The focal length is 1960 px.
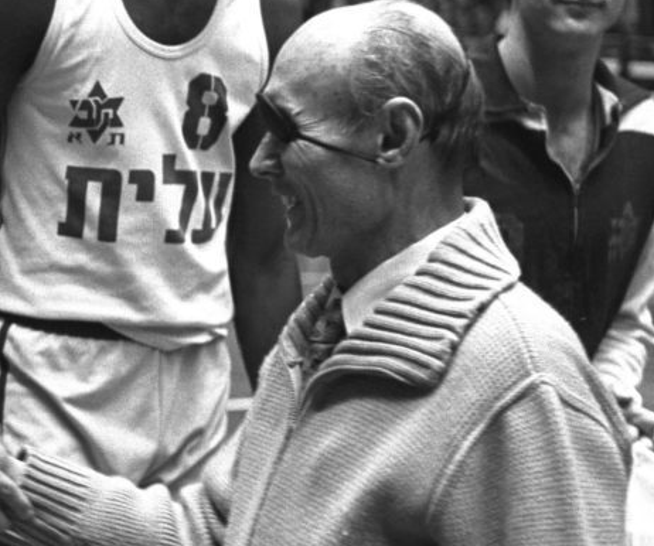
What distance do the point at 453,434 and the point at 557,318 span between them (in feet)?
0.56

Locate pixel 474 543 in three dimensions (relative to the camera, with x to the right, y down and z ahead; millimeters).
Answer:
(131, 241, 1761)

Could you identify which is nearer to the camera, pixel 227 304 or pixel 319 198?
pixel 319 198

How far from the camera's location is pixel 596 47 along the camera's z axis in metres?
3.16

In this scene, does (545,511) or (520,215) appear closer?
(545,511)

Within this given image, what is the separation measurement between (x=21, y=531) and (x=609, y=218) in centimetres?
135

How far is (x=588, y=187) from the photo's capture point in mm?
3188

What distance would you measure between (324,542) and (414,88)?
43cm

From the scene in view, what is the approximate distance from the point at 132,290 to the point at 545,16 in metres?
0.78

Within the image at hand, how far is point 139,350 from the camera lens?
2940 millimetres

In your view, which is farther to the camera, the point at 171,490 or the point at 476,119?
the point at 171,490

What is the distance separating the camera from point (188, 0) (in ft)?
9.76

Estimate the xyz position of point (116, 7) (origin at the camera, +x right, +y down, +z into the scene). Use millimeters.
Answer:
(-310, -393, 2886)

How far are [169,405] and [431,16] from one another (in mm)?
1206

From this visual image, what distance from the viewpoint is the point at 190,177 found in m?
2.98

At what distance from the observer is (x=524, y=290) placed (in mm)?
1890

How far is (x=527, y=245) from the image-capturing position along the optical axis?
312 centimetres

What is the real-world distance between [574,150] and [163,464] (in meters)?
0.84

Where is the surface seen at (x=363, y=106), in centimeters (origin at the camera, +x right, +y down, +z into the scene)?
(3, -16, 184)

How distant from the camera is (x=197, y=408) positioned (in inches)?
119

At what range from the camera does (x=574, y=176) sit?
3.17 meters
